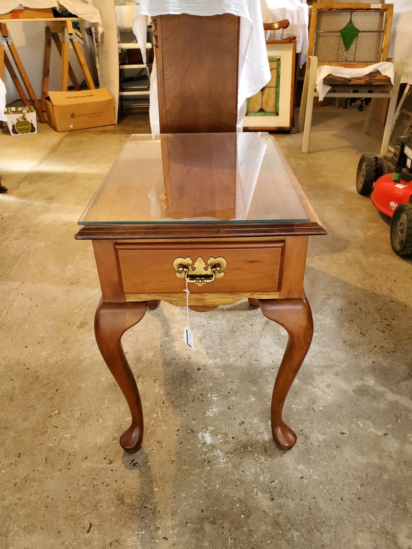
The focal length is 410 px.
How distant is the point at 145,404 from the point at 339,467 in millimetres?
553

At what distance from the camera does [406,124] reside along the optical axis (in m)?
2.78

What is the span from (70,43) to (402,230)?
13.7ft

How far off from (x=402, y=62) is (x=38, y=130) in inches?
120

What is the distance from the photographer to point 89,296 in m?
1.70

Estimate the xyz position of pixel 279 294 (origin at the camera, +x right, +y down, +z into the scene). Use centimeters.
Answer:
(15, 4, 85)

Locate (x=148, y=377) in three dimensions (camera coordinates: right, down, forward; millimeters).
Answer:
(-182, 327, 1305)

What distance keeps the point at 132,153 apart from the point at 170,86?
34 cm

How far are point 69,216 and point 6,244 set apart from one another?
0.39m

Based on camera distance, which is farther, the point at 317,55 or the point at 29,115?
the point at 29,115

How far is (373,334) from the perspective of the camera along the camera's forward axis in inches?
57.4

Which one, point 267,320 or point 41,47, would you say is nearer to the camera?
point 267,320

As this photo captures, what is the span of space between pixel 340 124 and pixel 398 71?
3.72 ft

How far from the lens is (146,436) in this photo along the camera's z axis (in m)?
1.12

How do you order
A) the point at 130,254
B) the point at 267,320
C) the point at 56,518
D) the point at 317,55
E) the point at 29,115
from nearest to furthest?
the point at 130,254, the point at 56,518, the point at 267,320, the point at 317,55, the point at 29,115

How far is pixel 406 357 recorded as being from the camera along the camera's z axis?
1.36 m

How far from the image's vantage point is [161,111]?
1.35 m

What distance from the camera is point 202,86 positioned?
1.31 m

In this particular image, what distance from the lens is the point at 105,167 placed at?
2943 millimetres

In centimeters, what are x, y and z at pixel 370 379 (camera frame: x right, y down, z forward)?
(51, 33, 129)

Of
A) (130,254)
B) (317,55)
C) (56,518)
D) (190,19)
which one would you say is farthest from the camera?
(317,55)

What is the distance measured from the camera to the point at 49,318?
157 centimetres

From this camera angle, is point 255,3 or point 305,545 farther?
point 255,3
